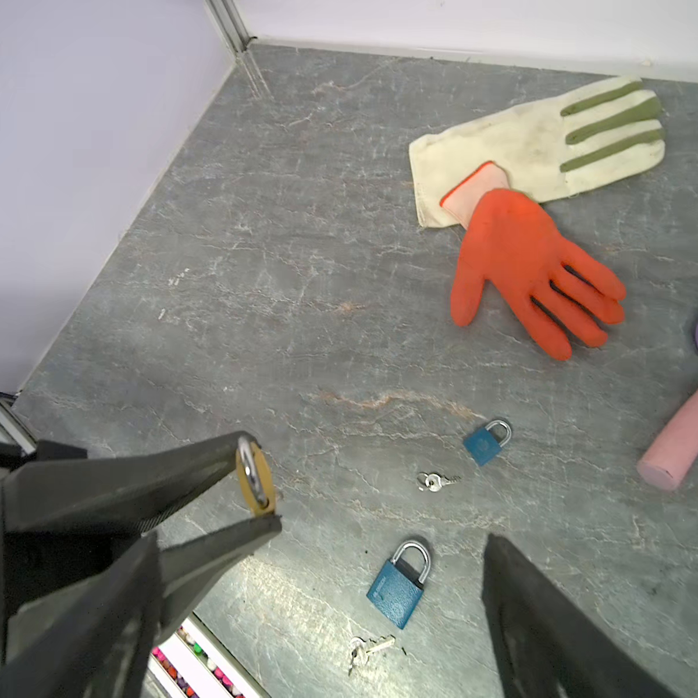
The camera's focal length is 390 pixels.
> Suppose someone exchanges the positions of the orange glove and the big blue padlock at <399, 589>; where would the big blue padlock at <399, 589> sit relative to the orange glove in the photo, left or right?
Right
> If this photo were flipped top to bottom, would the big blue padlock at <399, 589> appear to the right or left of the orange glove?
Left
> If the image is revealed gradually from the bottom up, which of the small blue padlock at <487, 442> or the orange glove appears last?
The orange glove
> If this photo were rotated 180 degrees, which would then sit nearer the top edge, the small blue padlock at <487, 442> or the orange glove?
The small blue padlock
